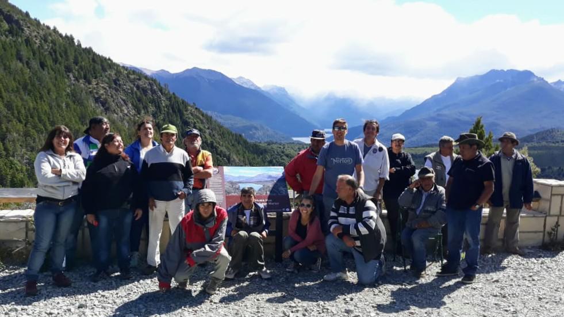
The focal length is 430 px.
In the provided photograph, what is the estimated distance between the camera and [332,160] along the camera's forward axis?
623 cm

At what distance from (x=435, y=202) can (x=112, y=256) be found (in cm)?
486

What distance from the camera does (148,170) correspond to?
5.87 metres

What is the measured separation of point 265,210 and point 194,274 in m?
1.41

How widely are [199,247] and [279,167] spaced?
2.41 m

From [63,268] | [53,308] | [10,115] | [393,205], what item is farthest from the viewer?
[10,115]

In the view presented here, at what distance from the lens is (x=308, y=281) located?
19.6 feet

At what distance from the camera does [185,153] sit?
6039 millimetres

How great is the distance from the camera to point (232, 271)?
19.5 feet

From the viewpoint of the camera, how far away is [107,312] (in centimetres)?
483

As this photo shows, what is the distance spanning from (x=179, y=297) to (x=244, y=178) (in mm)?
2323

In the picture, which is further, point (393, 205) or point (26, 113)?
point (26, 113)

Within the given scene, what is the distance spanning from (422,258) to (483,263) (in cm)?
139

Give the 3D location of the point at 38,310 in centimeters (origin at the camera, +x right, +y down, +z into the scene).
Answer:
(-273, 171, 478)

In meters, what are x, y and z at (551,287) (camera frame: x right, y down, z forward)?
(3.77, 1.80, 5.96)

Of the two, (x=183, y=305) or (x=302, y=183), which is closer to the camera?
(x=183, y=305)

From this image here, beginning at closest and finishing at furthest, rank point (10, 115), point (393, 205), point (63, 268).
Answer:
point (63, 268) → point (393, 205) → point (10, 115)

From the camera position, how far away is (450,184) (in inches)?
248

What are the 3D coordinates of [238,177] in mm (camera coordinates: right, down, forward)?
(-713, 314, 7051)

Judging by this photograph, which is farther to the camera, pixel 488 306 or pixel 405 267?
pixel 405 267

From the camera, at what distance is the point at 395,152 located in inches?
275

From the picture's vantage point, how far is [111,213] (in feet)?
18.8

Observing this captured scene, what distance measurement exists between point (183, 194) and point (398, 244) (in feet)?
11.7
